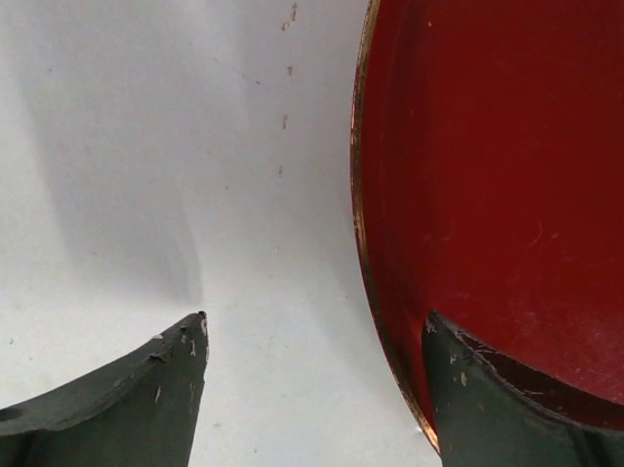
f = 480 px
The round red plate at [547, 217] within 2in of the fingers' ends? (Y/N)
N

